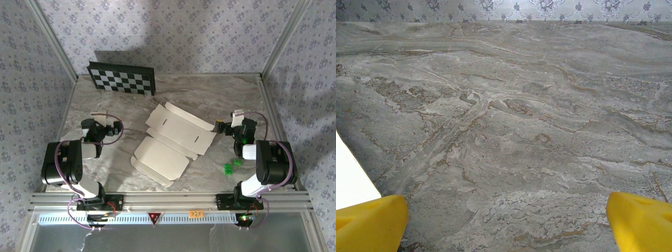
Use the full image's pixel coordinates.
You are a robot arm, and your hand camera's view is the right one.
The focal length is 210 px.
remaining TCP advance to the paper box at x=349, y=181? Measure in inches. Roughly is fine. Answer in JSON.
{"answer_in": 3}

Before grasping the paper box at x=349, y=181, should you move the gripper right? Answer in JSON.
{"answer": false}

